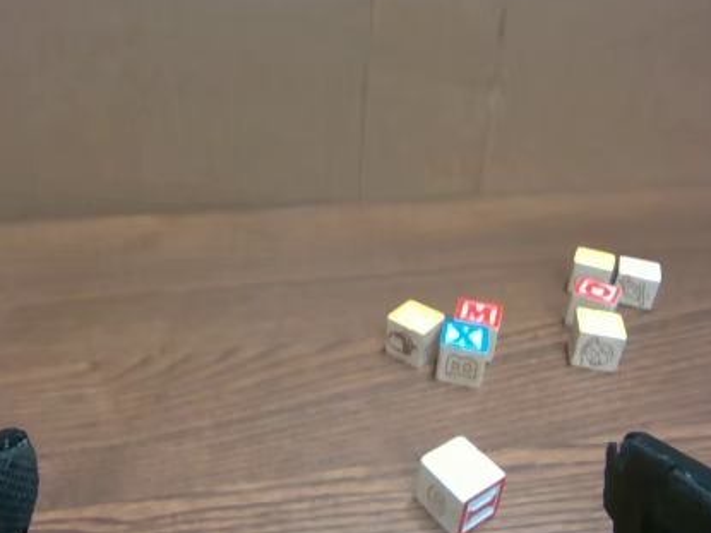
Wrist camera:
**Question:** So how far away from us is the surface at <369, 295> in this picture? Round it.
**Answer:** 47 cm.

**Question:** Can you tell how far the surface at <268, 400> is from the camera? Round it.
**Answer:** 35 cm.

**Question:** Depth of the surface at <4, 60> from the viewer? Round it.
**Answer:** 50 cm.

